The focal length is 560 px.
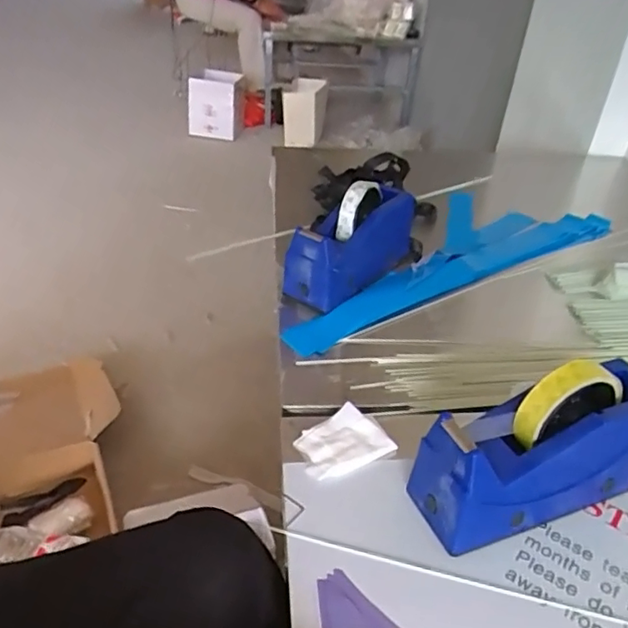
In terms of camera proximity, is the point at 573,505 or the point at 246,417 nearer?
the point at 573,505

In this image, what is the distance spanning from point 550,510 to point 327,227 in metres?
0.417

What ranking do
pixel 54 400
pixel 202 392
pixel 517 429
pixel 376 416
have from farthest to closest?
pixel 202 392, pixel 54 400, pixel 376 416, pixel 517 429

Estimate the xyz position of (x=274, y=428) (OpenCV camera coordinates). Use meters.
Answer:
(-0.088, 0.256, 1.261)

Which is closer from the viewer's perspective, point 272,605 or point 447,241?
point 272,605

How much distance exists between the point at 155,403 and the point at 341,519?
102.4 cm

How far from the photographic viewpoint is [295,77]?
2742mm

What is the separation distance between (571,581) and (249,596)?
236 mm

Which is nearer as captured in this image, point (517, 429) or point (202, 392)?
point (517, 429)

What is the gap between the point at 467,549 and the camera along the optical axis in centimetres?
42.2

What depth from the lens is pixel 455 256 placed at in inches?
30.85

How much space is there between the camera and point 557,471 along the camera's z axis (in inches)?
16.43

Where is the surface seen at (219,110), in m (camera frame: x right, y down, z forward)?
(-0.429, -0.924, 2.561)

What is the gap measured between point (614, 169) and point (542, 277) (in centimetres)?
59.9

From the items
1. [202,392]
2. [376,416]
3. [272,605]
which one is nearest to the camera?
[272,605]

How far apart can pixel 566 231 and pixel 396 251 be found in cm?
29.3

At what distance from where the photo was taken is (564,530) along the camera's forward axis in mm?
450

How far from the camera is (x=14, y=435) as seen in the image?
1050 mm

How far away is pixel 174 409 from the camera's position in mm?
1373

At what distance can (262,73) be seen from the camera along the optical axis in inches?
106.56

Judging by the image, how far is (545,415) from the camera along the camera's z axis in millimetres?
414

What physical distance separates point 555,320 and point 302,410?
0.349 meters

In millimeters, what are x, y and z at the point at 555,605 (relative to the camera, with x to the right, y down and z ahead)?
(171, 206, 400)
